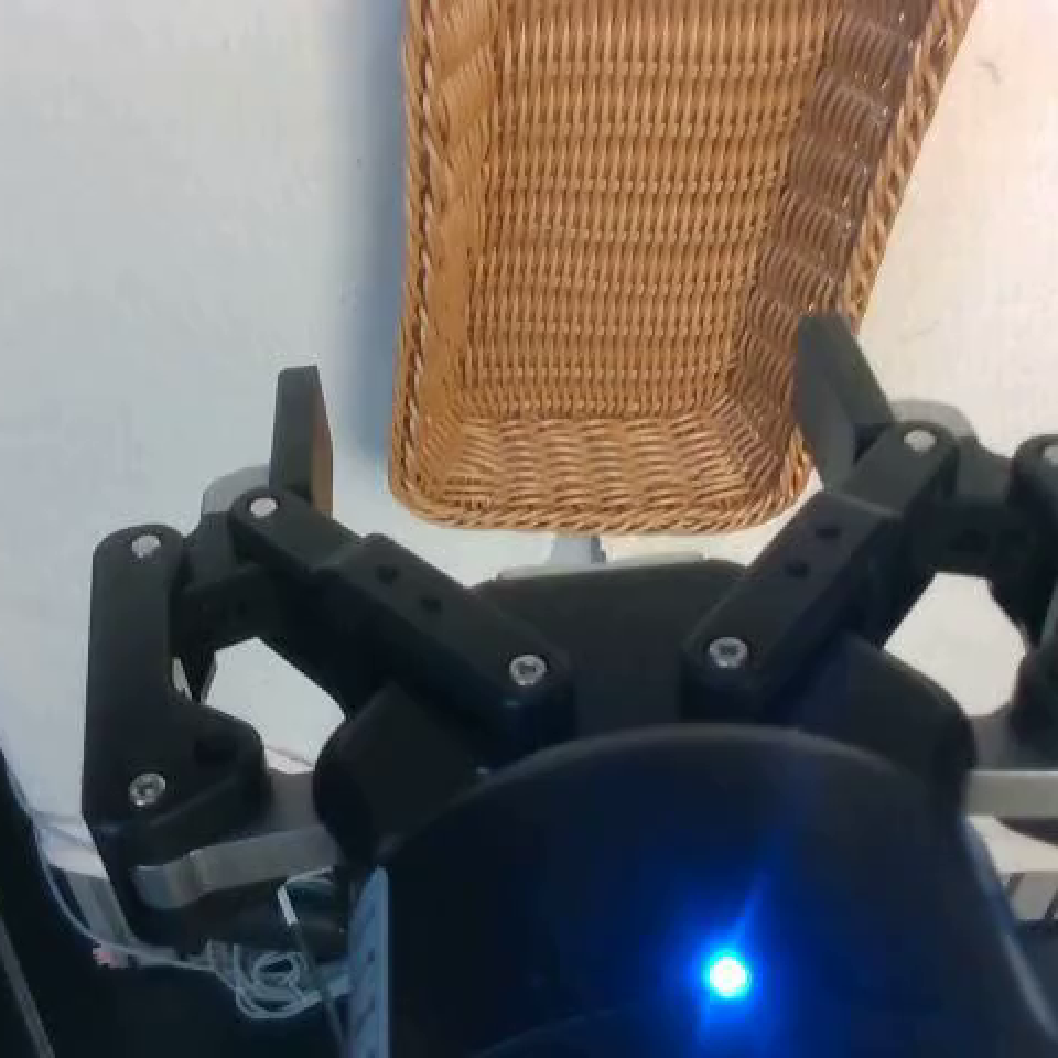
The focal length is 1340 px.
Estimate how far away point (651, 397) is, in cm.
64.8
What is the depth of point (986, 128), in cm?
55.8
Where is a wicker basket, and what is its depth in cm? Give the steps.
Pixel: (649, 181)
Opposite edges: (409, 253), (876, 270)
Size in pixels = sqrt((876 - 409)^2 + (270 - 253)^2) = 467 px
Physical size: about 18.5 cm
Distance from the camera = focal length * physical size / size in pixels = 1340 * 18.5 / 467 = 53.1 cm
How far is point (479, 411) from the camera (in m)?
0.65
